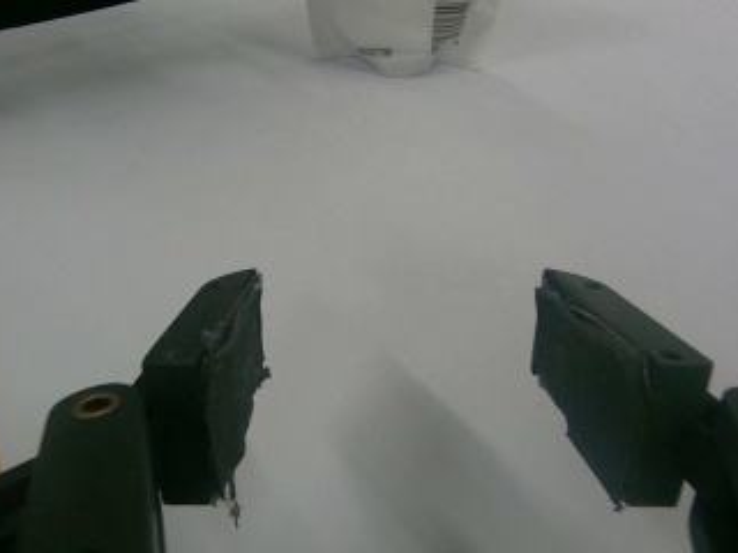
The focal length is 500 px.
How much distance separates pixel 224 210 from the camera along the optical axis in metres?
0.193

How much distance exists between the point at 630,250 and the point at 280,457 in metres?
0.135

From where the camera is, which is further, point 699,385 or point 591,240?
point 591,240

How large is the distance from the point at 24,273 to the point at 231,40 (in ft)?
0.651

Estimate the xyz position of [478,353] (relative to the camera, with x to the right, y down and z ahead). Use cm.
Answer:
(3.2, 2.2, 14.6)

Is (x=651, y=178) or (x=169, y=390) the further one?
(x=651, y=178)

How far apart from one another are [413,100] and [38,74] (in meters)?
0.212

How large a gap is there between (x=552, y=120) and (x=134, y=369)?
0.672 ft

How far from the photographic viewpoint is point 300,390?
0.138 m

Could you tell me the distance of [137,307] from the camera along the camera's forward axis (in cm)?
15.9

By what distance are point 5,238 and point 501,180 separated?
0.192 m

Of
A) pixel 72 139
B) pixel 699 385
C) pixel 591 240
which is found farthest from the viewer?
pixel 72 139

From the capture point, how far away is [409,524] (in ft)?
0.375

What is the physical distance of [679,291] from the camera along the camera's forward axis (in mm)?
162

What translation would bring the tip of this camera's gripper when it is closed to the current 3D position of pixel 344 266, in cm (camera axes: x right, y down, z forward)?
(-1.4, -1.0, 5.9)

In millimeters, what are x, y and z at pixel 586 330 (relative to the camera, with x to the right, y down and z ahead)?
(35, 9, 81)

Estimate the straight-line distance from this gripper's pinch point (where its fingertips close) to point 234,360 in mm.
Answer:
44

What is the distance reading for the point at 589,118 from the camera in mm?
237

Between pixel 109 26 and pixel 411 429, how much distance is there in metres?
0.334

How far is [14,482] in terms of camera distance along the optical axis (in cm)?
6.0

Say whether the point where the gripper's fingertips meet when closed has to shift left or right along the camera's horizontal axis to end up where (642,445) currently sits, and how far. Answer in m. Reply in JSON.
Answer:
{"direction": "right", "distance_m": 0.032}

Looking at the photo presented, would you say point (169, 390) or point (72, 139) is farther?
point (72, 139)

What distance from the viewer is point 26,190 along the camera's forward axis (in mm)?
203

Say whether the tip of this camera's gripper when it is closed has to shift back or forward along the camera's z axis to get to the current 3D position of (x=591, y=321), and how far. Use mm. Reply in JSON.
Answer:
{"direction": "back", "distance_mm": 31}

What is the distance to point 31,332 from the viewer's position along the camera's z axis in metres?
0.153

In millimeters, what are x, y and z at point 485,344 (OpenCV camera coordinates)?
(34, 20, 149)

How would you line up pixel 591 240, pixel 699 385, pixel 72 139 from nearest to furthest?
pixel 699 385
pixel 591 240
pixel 72 139
